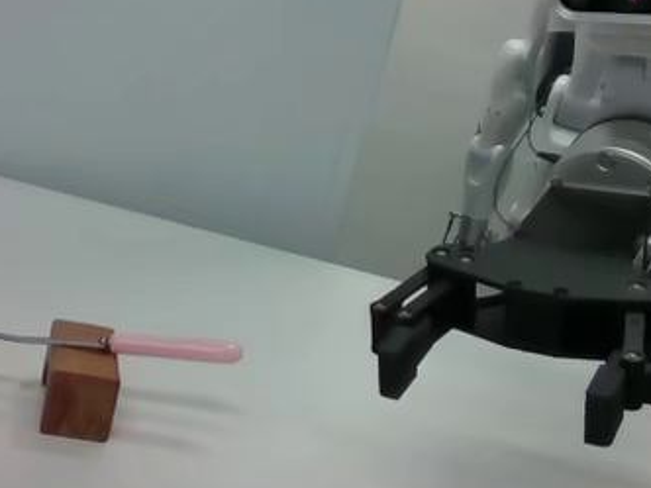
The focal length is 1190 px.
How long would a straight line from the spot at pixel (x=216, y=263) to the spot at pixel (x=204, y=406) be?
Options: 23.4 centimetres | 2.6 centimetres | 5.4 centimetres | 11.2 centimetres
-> 23.4 centimetres
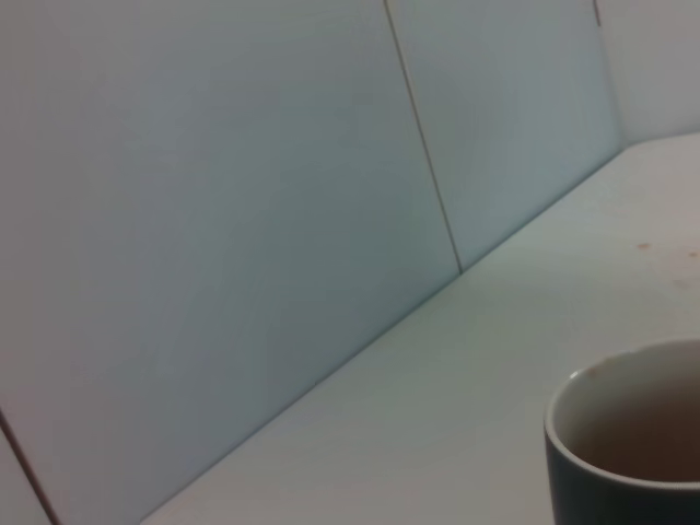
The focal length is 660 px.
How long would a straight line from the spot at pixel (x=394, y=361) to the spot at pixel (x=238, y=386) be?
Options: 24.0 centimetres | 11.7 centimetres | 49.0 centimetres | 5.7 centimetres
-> 11.7 centimetres
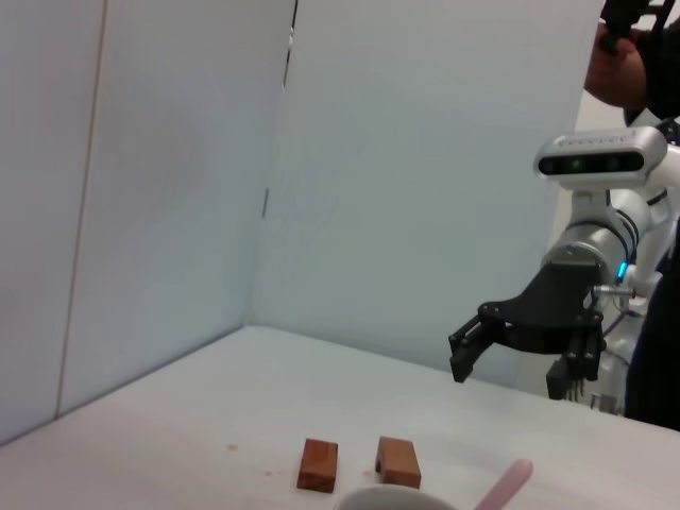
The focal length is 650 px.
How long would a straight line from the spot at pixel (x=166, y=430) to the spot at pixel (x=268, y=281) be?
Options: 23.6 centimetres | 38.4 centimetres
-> 38.4 centimetres
